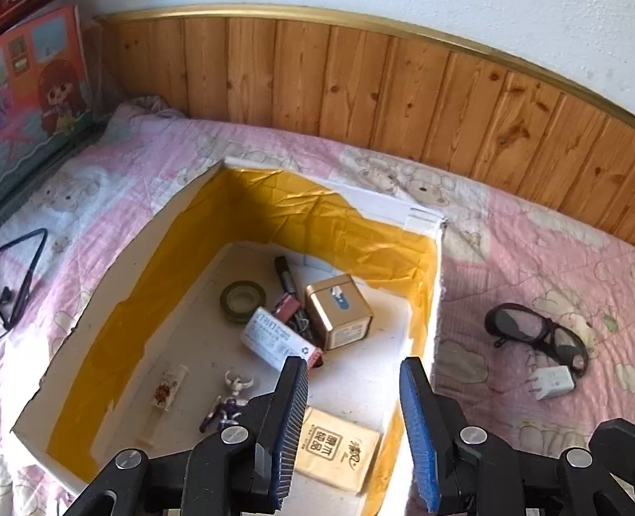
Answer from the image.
Comparing how far the spot at pixel [379, 434] and the white carton at [277, 341] are from the camera, the nearer is the spot at pixel [379, 434].
Comparing how far the wood-panelled wall at [472, 105] and the tan packet at [338, 449] are from the camera, the nearer is the tan packet.
Comparing how far the marker at [287, 273] and the gold tin at [339, 311] are from the camera, the nearer is the gold tin.
Comparing how far the tape roll at [242, 298] and the purple figurine at [228, 407] are from the camera, the nearer is the purple figurine.
Comparing how far the spot at pixel [588, 344] and the white charger at [553, 384] are from the camera, the nearer is the white charger at [553, 384].
